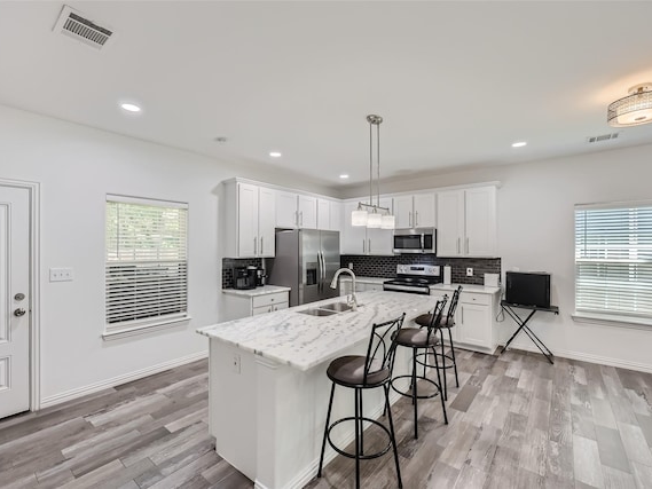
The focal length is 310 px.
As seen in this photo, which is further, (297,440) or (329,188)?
(329,188)

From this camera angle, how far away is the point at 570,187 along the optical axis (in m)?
4.12

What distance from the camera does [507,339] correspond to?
180 inches

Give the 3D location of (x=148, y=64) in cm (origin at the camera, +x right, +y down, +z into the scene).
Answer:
(-120, -121, 209)

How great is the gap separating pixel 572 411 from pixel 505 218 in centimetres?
262

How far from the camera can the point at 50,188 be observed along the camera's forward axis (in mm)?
2937

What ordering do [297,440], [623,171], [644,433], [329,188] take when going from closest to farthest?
[297,440]
[644,433]
[623,171]
[329,188]

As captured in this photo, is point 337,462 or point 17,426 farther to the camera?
point 17,426

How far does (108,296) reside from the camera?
333cm

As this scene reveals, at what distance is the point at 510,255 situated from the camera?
453 centimetres

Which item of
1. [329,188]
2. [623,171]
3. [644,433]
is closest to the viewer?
[644,433]

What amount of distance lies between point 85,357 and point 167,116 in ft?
8.33

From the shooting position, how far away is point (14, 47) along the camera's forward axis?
1.91 meters

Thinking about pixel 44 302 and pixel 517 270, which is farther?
pixel 517 270

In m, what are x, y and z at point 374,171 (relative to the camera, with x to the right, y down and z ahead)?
(0.77, -1.17, 4.96)

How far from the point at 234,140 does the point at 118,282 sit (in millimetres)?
2033

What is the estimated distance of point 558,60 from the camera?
2016 mm

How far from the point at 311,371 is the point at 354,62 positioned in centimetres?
205

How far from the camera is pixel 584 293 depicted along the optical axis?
4072 millimetres

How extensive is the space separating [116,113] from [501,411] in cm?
443

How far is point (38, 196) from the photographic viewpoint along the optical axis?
285 centimetres

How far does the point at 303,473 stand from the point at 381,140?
3199 mm

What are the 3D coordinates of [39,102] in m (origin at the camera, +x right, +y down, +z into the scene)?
(-2.43, -1.21, 2.64)
